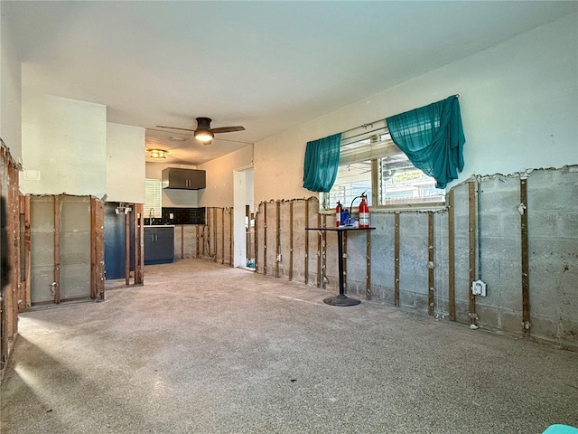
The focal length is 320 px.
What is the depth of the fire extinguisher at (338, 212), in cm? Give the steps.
Edges: (338, 201), (338, 227)
Physical size ~ 35.5 cm
Size in the image = 227 - 201 = 26 px
Depth = focal length * physical size / size in the image = 320 * 35.5 / 26 = 436.9 cm
